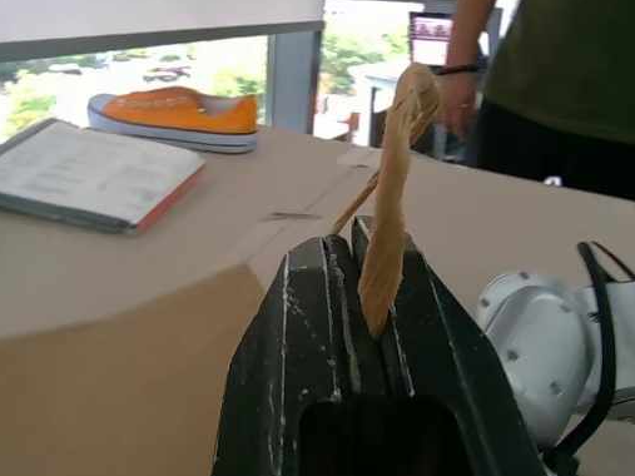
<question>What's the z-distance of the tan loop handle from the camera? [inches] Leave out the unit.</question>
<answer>2.6</answer>
